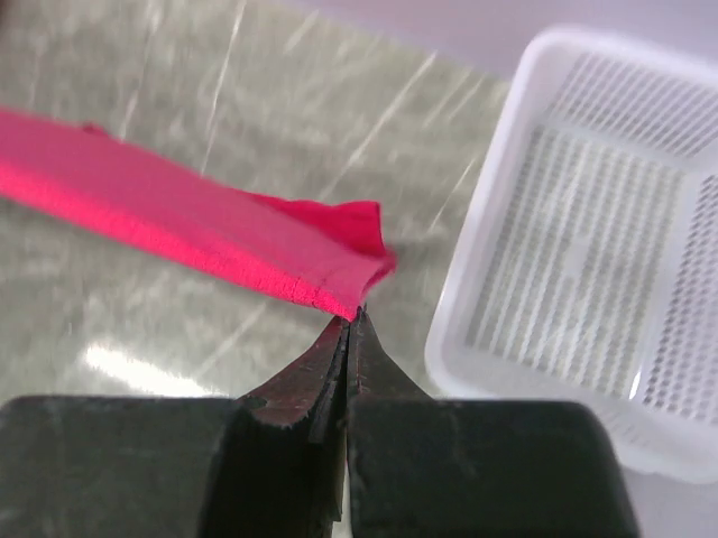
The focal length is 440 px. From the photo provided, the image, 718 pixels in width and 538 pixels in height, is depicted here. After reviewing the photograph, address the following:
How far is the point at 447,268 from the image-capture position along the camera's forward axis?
48.1cm

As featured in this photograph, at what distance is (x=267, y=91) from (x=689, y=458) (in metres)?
0.546

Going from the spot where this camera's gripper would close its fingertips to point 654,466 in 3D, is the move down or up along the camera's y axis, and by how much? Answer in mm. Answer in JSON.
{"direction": "down", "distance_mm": 143}

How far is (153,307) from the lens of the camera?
487mm

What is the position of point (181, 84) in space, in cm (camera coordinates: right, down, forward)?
(-22.2, -21.7, 52.1)

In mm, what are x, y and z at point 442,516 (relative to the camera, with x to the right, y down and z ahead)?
(5, 17, 29)

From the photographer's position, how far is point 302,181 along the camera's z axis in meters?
0.500

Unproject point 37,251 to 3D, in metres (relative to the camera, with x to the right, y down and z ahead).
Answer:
(-0.379, -0.017, 0.501)

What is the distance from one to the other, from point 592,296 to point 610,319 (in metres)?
0.030

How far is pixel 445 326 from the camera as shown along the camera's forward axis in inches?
14.50

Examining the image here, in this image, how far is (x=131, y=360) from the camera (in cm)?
48.1

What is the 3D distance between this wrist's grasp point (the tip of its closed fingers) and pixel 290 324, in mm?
342

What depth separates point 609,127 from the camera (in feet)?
1.561

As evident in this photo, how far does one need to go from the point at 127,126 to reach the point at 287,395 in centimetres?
54.7

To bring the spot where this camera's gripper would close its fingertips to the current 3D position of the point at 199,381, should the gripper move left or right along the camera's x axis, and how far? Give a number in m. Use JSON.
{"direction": "left", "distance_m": 0.177}

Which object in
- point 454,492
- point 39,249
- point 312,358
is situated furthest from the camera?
point 39,249

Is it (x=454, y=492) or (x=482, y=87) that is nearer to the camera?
(x=454, y=492)

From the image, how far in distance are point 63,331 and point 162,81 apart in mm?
310

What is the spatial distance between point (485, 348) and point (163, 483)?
46.0 centimetres

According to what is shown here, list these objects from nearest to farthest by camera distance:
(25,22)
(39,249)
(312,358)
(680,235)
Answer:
(312,358)
(680,235)
(39,249)
(25,22)

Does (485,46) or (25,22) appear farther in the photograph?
(25,22)

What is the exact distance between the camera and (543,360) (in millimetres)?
459

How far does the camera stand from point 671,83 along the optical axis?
15.85 inches

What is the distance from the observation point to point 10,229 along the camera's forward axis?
1.658ft

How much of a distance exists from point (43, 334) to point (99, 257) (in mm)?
105

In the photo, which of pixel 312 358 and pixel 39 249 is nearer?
pixel 312 358

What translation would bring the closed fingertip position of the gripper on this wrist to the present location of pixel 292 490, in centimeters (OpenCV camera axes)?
(-0.4, 1.0, -9.3)
